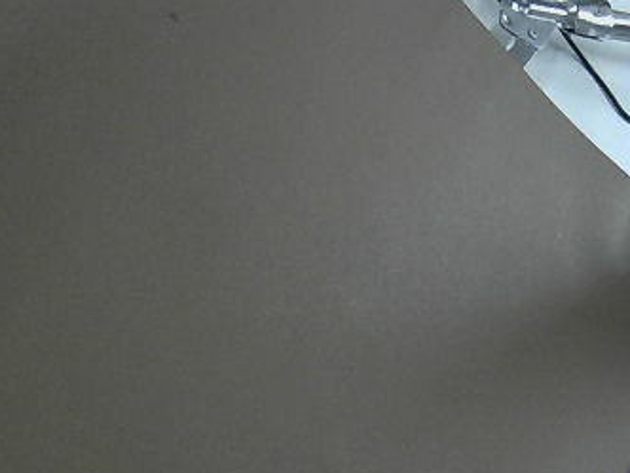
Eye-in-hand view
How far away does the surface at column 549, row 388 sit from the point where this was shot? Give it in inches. I'd estimate 14.7 in.
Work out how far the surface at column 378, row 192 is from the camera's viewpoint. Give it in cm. 35.5 cm.
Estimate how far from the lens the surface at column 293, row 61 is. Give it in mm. About 350 mm.
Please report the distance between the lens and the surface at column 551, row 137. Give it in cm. I'd estimate 41.3 cm.
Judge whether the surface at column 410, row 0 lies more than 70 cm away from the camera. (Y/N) N.
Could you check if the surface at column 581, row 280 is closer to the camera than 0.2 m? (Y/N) N.
